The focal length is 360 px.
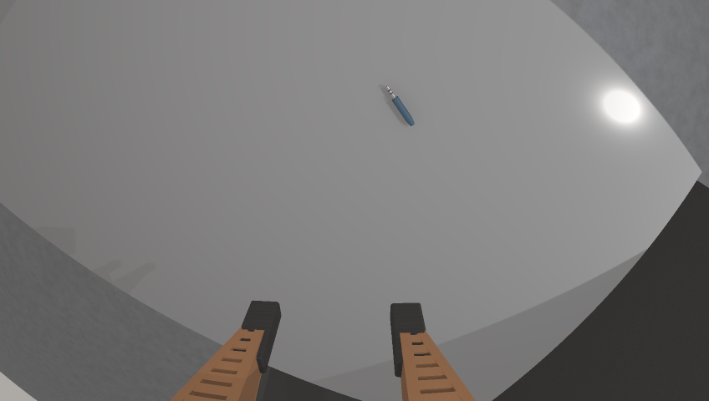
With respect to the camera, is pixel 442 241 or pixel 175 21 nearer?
pixel 175 21

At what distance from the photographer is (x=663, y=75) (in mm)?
1037

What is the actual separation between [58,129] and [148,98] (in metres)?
0.162

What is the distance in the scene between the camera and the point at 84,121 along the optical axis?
355mm

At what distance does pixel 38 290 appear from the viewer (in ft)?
5.573

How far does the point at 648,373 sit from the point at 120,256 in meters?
0.791

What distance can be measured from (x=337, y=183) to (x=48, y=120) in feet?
1.298

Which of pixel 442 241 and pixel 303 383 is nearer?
pixel 442 241

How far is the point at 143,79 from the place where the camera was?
1.097 feet

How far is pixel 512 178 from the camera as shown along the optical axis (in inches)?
14.45

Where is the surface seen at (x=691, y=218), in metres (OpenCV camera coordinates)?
(0.551, 0.029, 0.414)

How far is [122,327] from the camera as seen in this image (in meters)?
1.738

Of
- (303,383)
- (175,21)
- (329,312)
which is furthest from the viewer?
(303,383)

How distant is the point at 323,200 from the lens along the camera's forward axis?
1.270ft

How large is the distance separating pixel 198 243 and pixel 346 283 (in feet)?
0.621

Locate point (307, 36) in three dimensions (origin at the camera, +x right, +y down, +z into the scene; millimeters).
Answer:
(-44, -154, 315)

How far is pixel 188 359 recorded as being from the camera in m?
1.802
